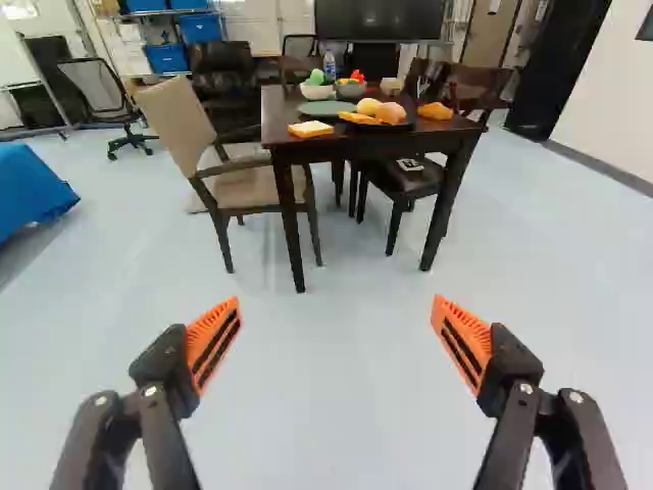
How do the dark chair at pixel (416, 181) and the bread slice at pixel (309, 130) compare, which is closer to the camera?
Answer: bread slice
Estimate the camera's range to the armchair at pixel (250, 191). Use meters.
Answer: 1.13
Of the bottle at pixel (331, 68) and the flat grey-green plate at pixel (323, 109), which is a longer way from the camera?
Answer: bottle
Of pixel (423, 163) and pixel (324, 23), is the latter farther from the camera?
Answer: yes
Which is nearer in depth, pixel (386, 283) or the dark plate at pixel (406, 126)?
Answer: dark plate at pixel (406, 126)
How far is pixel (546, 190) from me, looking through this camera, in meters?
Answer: 2.01
